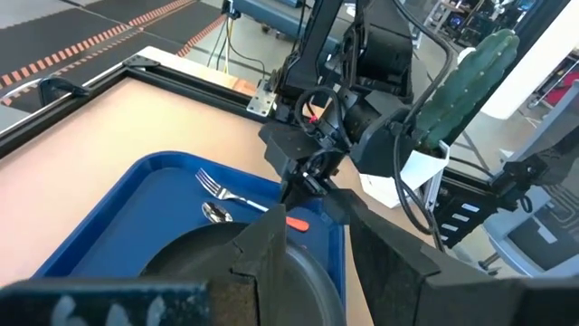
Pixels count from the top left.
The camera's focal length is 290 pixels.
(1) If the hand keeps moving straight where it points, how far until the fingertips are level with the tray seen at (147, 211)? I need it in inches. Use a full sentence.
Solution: The gripper's remaining advance to be level with the tray seen at (147, 211) is 13 inches.
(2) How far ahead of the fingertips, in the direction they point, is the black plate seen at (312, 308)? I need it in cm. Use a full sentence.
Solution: The approach depth from the fingertips to the black plate seen at (312, 308) is about 21 centimetres.
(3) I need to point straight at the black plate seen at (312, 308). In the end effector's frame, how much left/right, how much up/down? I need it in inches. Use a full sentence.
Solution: The sideways and vertical offset from the gripper's axis to the black plate seen at (312, 308) is 1 inch to the right and 10 inches down.
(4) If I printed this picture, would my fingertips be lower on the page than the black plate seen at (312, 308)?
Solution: No.
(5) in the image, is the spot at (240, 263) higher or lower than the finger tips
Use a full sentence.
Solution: The spot at (240, 263) is lower in the image.
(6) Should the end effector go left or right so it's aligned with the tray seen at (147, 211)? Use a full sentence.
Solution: To center on the tray seen at (147, 211), the arm must translate left.
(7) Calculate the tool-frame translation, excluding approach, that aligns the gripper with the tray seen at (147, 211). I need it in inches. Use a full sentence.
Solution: The alignment correction needed for the tray seen at (147, 211) in the gripper's own frame is 10 inches left and 7 inches down.
